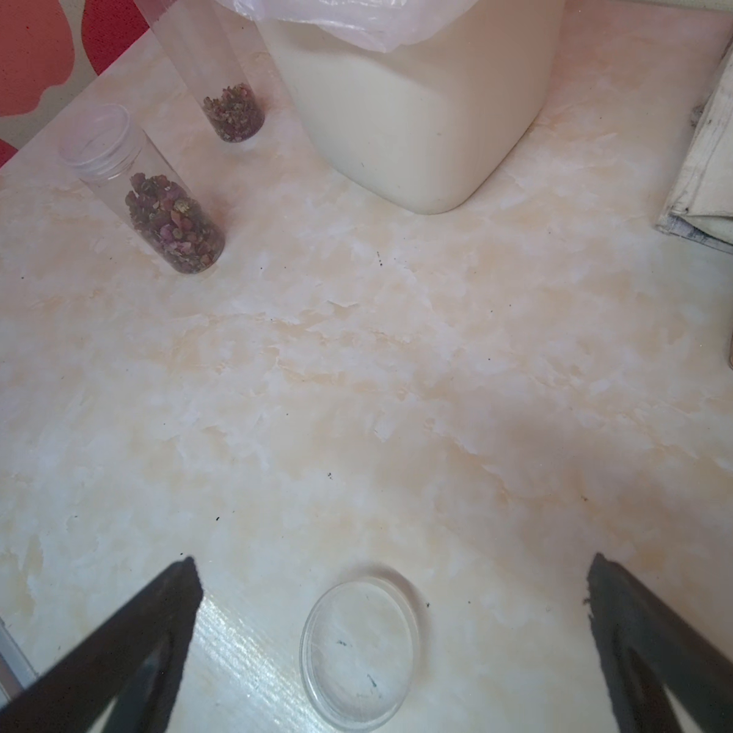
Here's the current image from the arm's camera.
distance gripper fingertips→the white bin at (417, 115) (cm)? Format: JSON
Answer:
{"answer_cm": 25.2}
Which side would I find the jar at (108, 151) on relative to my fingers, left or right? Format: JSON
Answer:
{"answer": "left"}
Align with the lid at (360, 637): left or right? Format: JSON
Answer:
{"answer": "left"}
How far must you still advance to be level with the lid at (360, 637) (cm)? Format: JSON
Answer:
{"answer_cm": 8.0}
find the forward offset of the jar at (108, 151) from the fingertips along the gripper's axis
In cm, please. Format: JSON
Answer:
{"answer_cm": 23.9}
